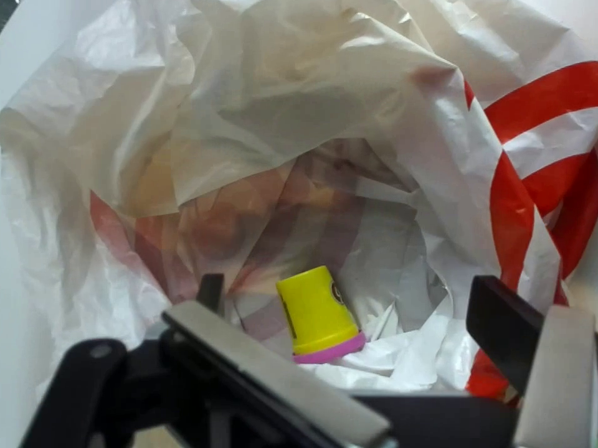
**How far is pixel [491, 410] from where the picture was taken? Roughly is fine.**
9 cm.

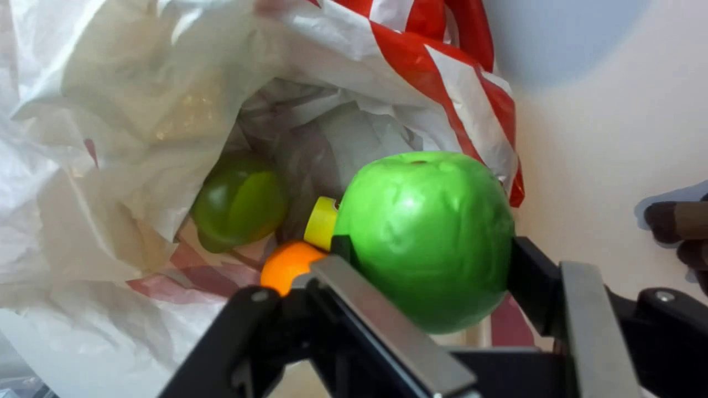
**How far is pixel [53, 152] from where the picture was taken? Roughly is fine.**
21 cm.

